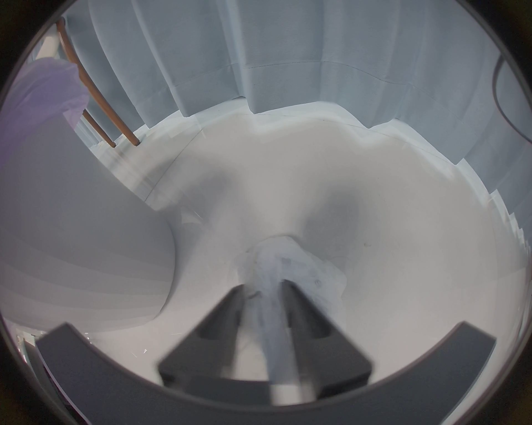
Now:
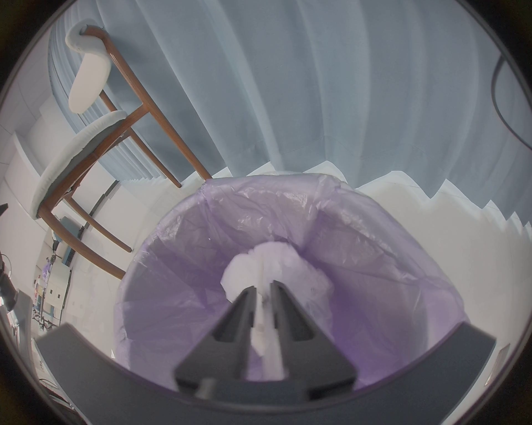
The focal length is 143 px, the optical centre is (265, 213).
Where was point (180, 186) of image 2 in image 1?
[115, 147]
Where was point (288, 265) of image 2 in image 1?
moved
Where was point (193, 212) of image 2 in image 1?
moved
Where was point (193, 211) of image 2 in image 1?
moved
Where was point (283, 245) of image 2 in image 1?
moved
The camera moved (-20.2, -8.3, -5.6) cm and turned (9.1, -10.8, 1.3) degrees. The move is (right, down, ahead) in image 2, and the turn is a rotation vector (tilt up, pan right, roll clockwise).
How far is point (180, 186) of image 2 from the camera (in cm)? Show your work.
Match in image 1: (115, 147)
Lens distortion: too large to triangulate
Estimated depth ~ 70.4 cm
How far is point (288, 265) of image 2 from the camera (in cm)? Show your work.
Match in image 1: it moved, so can't triangulate
Estimated depth ~ 10.8 cm
